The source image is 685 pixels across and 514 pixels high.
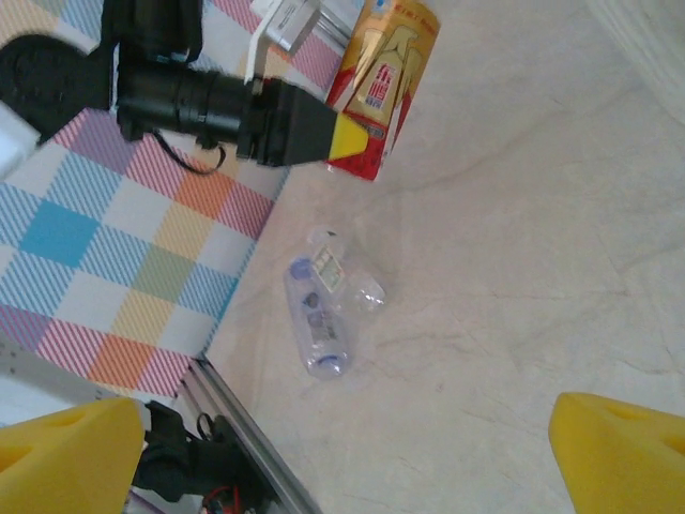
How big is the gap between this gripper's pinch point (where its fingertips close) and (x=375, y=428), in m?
0.33

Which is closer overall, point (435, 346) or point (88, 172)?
point (435, 346)

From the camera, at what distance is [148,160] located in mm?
728

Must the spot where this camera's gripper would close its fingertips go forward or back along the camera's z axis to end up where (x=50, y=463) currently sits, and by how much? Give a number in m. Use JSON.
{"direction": "back", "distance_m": 0.027}

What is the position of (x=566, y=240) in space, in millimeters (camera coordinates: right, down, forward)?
(179, -14, 327)

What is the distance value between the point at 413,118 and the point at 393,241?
185 mm

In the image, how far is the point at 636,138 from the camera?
316mm

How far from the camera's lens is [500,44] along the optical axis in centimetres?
48.2

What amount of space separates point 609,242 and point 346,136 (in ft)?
0.68

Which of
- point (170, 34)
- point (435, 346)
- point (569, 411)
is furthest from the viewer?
point (435, 346)

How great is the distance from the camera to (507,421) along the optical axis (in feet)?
1.01

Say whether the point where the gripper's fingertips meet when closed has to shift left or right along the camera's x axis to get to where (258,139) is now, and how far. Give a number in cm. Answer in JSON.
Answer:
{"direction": "left", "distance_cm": 6.2}

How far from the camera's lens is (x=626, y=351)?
266mm

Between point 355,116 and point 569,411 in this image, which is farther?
point 355,116

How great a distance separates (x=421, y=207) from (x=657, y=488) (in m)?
0.43

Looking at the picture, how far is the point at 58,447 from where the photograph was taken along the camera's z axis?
68 mm

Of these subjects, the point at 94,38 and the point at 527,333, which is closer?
the point at 527,333

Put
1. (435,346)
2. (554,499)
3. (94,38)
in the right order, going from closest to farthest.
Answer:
(554,499), (435,346), (94,38)

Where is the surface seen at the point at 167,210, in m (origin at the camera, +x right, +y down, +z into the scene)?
(-0.307, -0.087, 0.757)

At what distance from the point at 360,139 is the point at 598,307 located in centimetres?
21.1

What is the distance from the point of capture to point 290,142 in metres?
0.32

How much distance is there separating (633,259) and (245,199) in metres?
0.68

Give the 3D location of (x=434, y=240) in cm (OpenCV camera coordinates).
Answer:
(10.1, -1.9, 44.0)

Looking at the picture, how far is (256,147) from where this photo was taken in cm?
32.5

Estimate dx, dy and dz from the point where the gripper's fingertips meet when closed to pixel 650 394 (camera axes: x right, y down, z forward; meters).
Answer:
(0.185, 0.046, 0.156)

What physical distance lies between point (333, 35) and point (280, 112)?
2.199ft

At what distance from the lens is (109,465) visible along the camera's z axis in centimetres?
8.2
